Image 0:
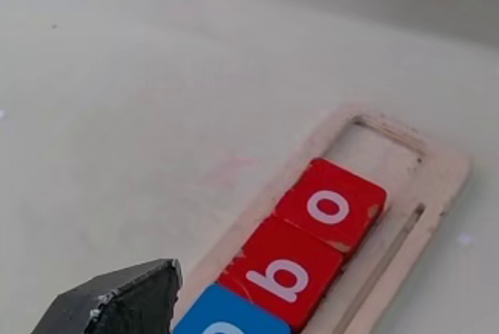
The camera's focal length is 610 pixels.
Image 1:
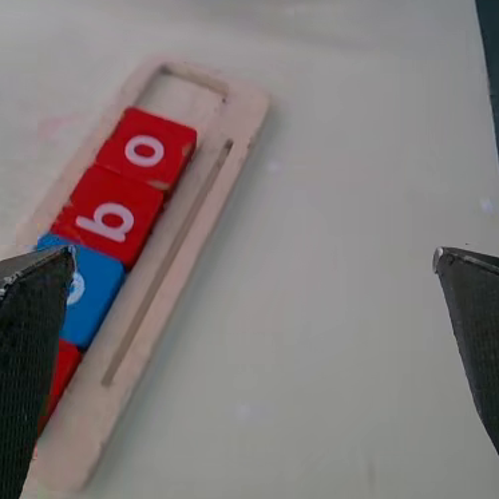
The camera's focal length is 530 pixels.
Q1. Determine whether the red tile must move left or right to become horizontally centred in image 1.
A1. right

